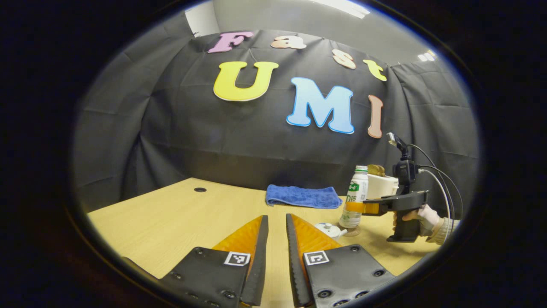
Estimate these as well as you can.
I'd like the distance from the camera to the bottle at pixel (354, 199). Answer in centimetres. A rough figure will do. 29cm
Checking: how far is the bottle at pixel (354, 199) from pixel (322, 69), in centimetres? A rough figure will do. 85cm
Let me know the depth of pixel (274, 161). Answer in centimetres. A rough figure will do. 65cm
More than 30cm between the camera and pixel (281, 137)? yes
